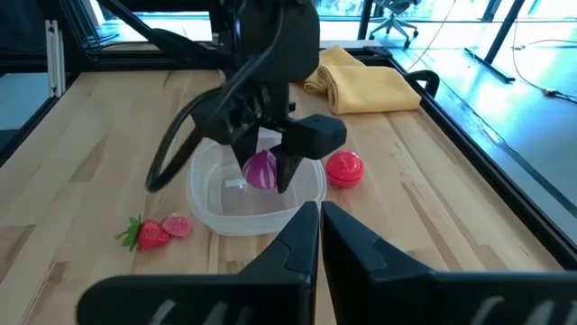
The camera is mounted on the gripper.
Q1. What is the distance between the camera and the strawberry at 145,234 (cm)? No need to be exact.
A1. 33 cm

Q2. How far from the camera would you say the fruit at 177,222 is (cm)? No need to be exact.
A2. 35 cm

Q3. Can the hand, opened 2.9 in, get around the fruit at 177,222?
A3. Yes

